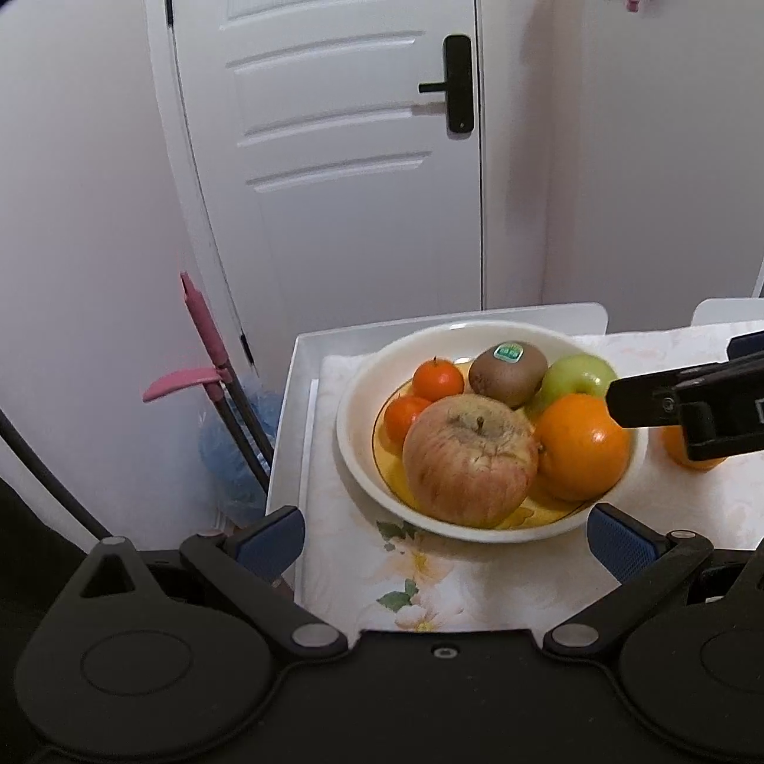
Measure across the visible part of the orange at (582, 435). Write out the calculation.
Real span ≈ 5.9 cm
Edges: (582, 394), (582, 500)
Apparent span = 500 - 394 = 106 px
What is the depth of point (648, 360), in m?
0.366
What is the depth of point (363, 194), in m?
1.062
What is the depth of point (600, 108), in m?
0.729
